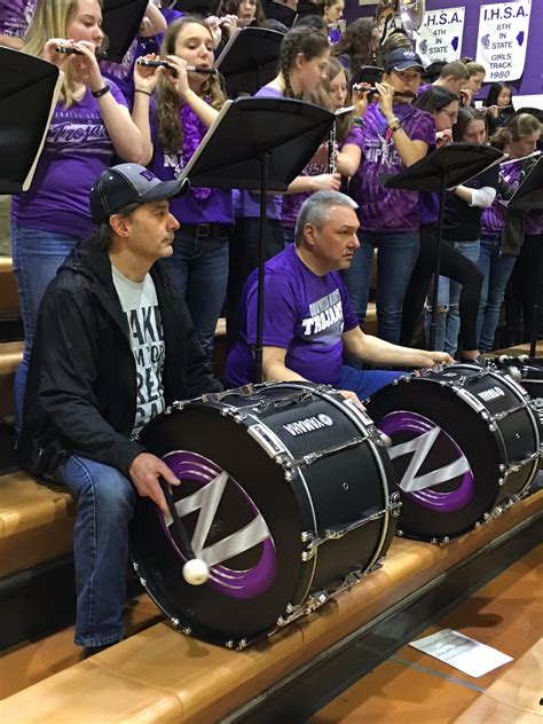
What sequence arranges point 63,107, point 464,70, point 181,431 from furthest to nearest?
point 464,70
point 63,107
point 181,431

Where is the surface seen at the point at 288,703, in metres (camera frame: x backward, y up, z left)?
(-2.13, -0.88, -0.04)

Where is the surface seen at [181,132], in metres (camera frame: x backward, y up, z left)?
(-2.87, 0.80, 0.31)

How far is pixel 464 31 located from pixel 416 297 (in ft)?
14.5

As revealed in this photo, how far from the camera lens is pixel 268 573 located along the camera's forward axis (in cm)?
189

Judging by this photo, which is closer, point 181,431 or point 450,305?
point 181,431

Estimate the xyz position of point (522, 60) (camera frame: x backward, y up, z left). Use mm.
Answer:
(-7285, 2658, -2214)

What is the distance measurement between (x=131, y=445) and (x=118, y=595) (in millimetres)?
346

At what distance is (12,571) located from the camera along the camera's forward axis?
2.14 metres

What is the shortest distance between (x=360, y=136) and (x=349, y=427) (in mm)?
1929

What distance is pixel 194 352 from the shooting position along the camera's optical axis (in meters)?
2.41

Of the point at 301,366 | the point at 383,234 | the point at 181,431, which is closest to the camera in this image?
the point at 181,431

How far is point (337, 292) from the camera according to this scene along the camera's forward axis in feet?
9.78

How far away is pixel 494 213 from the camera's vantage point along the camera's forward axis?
16.3 ft

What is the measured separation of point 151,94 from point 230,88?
3.17 feet

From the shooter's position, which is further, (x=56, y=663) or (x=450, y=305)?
(x=450, y=305)

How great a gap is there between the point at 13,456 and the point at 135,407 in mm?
659

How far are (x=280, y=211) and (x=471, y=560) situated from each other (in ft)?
4.98

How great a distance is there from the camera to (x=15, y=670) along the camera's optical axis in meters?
2.08

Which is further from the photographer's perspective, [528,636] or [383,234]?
[383,234]

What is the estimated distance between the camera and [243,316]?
2885 mm

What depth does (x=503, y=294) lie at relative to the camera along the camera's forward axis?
5.18 meters

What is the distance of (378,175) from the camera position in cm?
353
